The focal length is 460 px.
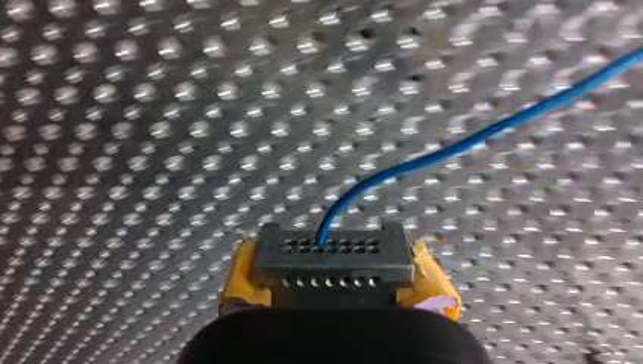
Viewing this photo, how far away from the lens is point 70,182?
253 millimetres

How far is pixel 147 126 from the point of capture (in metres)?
0.222

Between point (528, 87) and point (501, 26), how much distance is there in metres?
0.029

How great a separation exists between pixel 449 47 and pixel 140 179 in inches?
6.64

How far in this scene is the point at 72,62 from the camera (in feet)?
0.669

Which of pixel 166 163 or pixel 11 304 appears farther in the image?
pixel 11 304

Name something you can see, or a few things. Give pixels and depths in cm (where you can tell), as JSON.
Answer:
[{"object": "blue cable", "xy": [470, 140]}, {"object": "dark ribbed block", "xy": [334, 263], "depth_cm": 12.6}, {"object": "perforated table", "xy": [137, 114], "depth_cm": 21.8}]

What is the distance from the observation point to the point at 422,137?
20.8cm

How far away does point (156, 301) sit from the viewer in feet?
1.043

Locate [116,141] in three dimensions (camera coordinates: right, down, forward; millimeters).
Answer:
(-104, -27, 231)

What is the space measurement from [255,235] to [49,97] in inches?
4.84

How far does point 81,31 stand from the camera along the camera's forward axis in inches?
7.63

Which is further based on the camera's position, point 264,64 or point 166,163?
point 166,163

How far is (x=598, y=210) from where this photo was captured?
0.223m

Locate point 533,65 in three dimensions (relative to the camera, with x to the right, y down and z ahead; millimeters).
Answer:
(83, -51, 181)

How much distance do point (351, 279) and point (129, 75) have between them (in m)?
0.145

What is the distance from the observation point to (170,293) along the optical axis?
1.017 feet

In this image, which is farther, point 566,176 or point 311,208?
point 311,208
